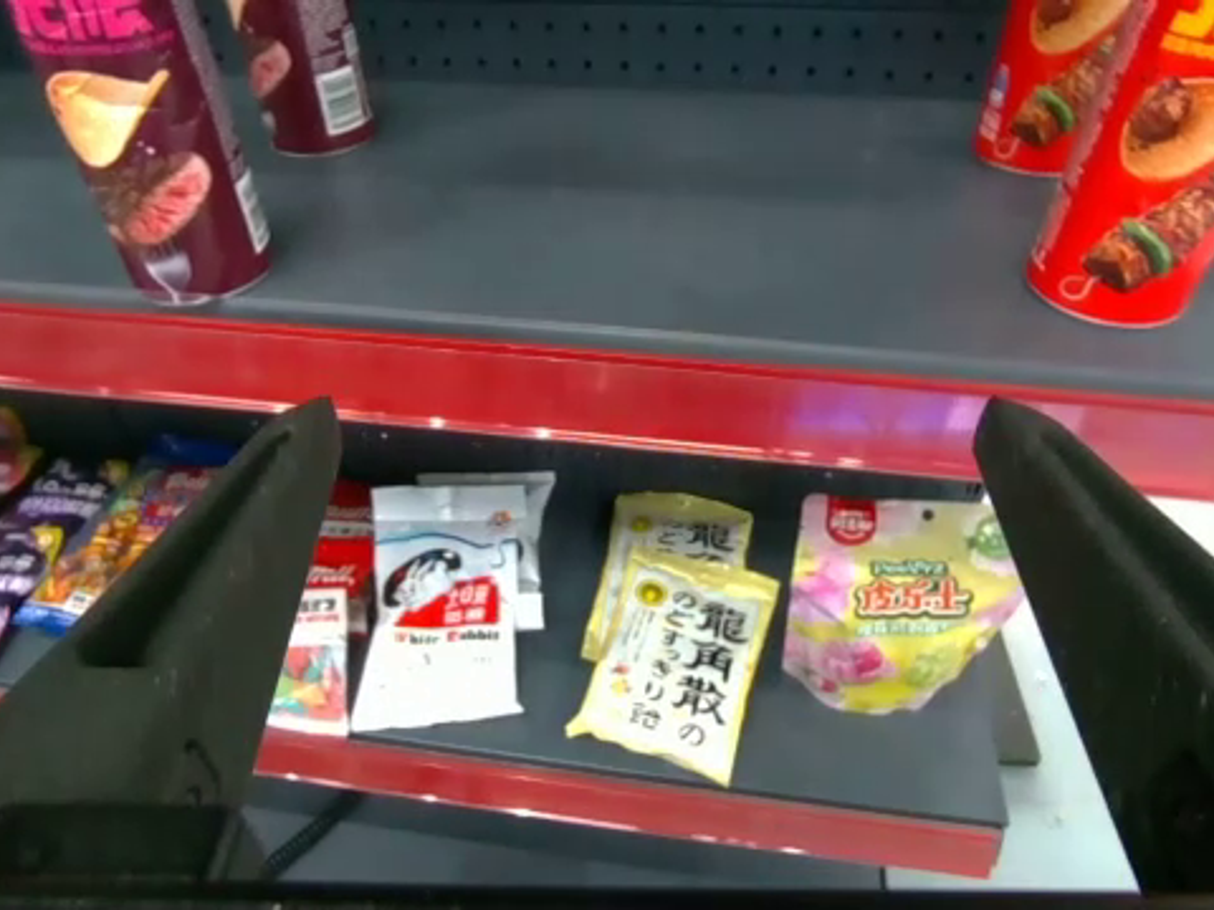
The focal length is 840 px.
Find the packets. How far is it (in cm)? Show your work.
Position in the image: (684, 630)
Edges: (611, 638), (751, 681)
Size in pixels = √((751 − 611)² + (681 − 638)²) = 146 px
Real size ≈ 12.2 cm
Depth = focal length × real size / size in pixels = 840 × 12.2 / 146 = 70.2 cm
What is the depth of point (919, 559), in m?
0.597
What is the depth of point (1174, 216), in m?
0.324
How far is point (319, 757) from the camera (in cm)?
69.9
